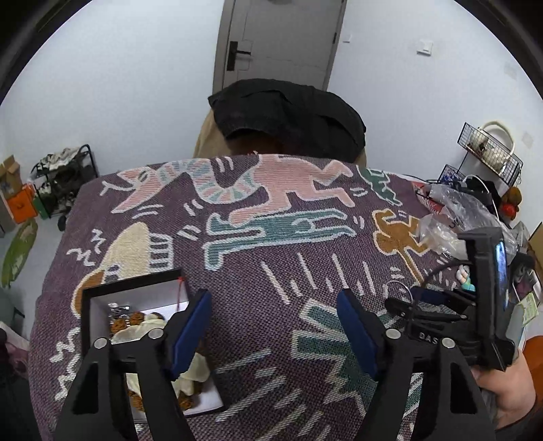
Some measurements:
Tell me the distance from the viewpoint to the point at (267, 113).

About 48cm from the camera.

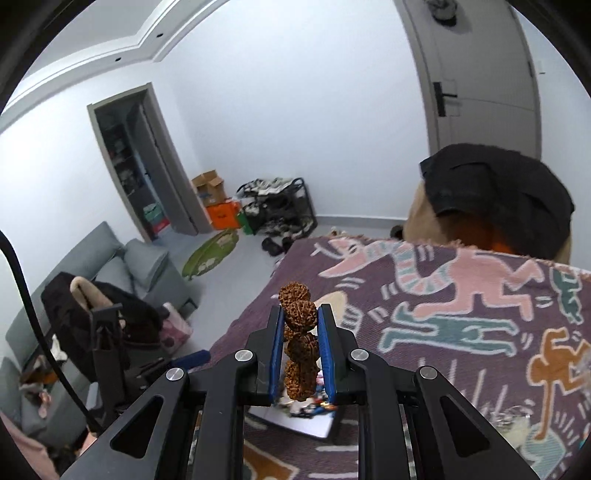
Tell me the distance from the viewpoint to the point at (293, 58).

About 118cm from the camera.

